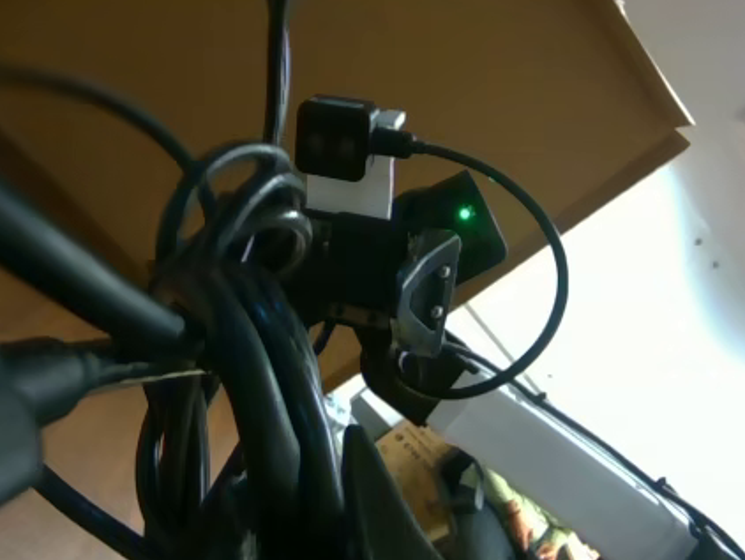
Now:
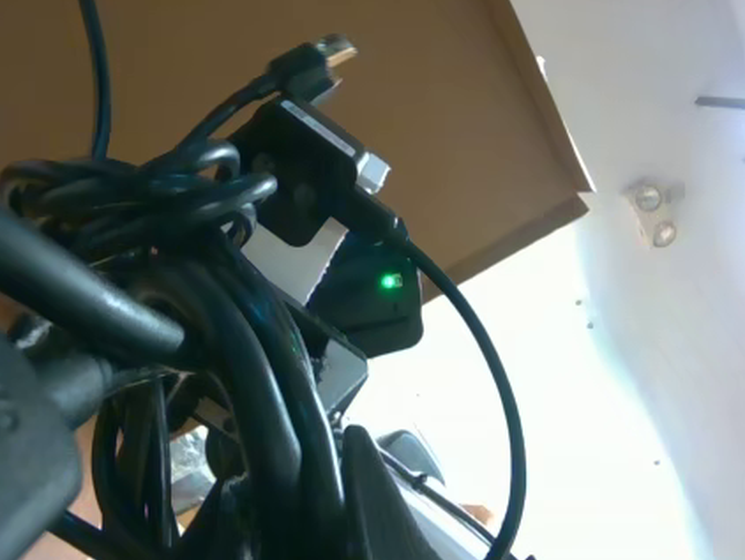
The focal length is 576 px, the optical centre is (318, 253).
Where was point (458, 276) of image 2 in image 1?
[563, 223]
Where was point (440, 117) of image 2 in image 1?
[524, 74]
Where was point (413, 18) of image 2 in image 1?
out of view
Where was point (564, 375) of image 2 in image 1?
[686, 319]
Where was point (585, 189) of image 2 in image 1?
[683, 124]
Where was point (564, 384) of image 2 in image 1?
[687, 328]
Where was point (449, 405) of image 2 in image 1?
[563, 359]
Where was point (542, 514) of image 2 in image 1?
[675, 465]
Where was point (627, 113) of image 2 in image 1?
[736, 31]
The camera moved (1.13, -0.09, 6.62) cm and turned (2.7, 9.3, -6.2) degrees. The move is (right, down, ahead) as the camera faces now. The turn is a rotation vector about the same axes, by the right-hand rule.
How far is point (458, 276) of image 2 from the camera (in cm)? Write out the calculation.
Match in image 1: (563, 223)
Lens distortion: small
Without the rotation = (563, 223) rotated by (-2.7, -9.3, 6.2) degrees = (459, 271)
Parallax in y = 271 - 276 = -5 px, too small to triangulate
Depth by eye ≈ 88.4 cm
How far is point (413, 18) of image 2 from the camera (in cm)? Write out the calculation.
Match in image 1: out of view, so can't triangulate
Depth by eye ≈ 77.2 cm
